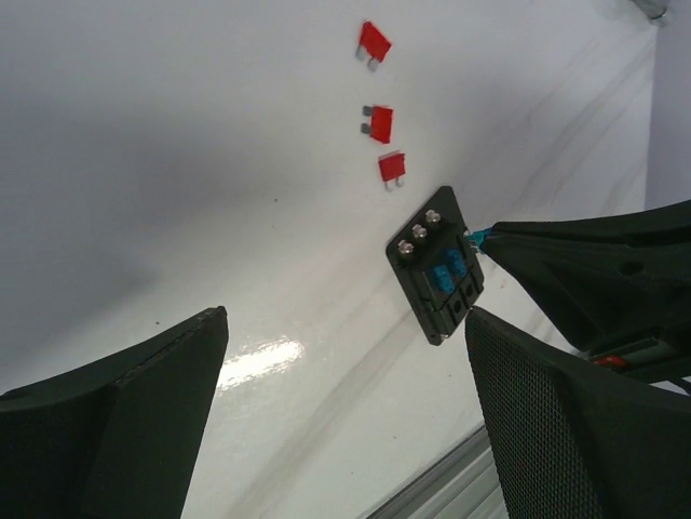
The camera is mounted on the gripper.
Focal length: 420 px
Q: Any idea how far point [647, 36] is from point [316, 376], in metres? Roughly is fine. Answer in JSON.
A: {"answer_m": 0.60}
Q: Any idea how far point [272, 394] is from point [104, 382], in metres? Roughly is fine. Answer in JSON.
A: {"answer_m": 0.13}
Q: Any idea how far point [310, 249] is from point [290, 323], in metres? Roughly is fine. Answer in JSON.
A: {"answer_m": 0.04}
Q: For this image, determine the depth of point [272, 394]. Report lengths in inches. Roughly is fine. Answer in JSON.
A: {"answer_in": 8}
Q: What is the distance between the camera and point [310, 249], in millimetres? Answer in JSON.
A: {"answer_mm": 213}
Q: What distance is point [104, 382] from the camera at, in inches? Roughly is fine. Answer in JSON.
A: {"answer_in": 3}
